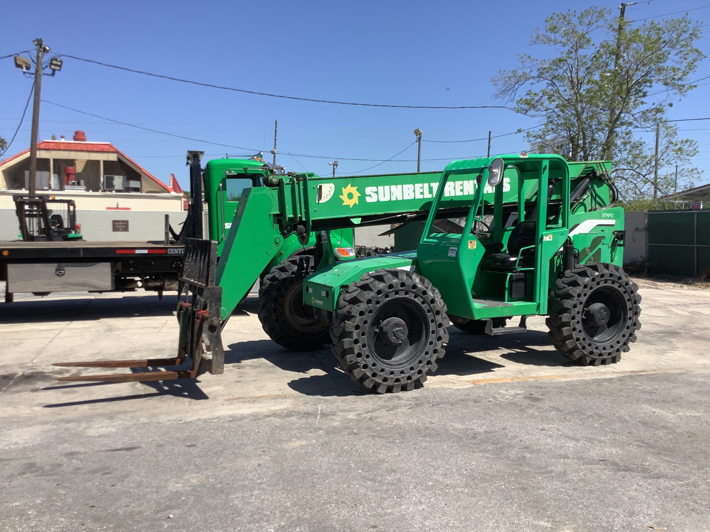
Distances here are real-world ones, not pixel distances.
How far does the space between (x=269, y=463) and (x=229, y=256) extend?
2.90 metres

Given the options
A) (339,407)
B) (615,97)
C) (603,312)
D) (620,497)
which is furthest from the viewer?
(615,97)

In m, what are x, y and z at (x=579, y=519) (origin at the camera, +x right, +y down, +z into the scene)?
(1.42, 1.61, 3.64)

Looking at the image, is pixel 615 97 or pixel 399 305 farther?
pixel 615 97

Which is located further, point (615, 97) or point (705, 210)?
point (615, 97)

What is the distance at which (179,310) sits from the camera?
6719 mm

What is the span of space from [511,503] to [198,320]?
3664mm

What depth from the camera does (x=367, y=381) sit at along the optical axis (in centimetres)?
612

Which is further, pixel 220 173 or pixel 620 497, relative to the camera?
pixel 220 173

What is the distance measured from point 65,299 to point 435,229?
34.4 feet

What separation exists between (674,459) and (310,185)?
15.7 ft

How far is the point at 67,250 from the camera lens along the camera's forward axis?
11.0 m

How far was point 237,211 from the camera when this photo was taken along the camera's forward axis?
7.11m

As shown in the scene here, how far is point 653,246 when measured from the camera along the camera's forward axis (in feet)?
65.3

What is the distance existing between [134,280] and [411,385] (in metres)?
7.79

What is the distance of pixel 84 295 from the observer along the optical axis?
1520cm

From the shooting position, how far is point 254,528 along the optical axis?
3557mm

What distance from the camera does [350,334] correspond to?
235 inches

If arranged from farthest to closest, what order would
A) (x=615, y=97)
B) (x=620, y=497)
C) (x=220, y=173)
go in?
1. (x=615, y=97)
2. (x=220, y=173)
3. (x=620, y=497)

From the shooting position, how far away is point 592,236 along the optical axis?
781 cm

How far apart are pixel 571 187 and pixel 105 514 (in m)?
7.04

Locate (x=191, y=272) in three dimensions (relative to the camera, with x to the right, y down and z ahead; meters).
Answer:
(-1.94, 0.08, 6.83)

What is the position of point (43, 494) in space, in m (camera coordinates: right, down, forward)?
(-2.17, 1.59, 4.00)
